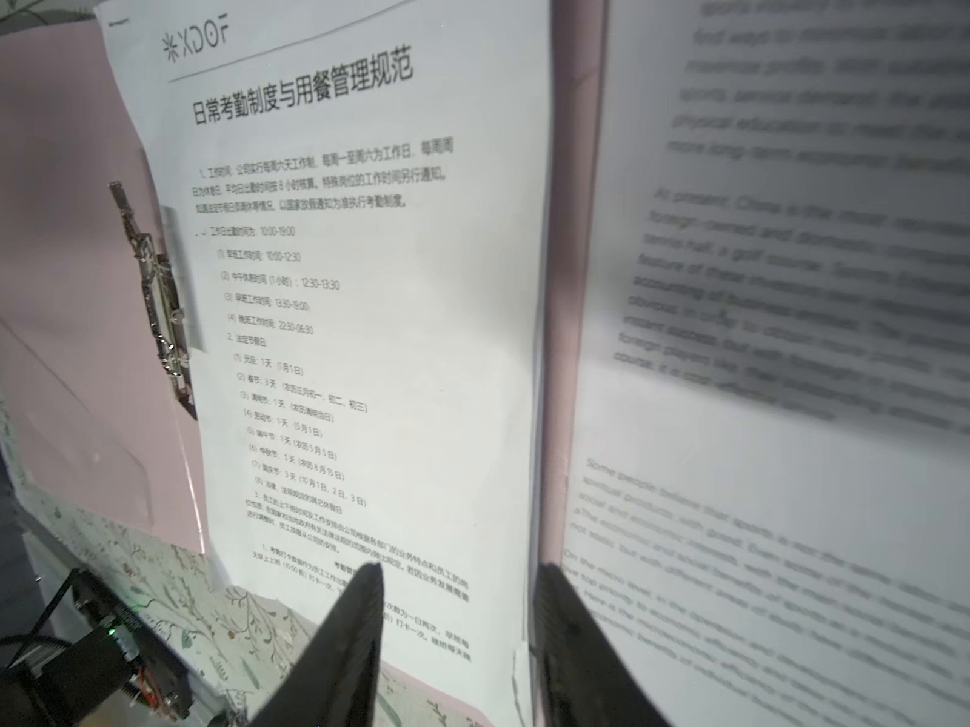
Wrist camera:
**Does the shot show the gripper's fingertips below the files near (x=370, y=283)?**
yep

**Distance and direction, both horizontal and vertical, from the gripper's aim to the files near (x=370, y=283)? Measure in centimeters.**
left 3.2 cm / up 4.1 cm

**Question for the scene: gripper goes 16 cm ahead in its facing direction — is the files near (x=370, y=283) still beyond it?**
nope

